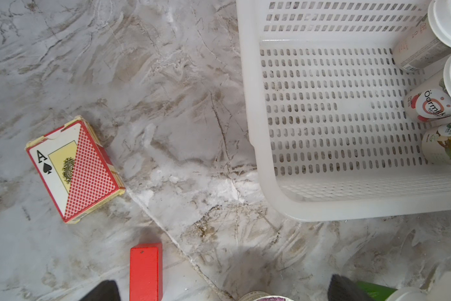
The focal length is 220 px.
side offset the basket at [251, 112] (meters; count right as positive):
+0.022
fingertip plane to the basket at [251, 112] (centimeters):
11.8
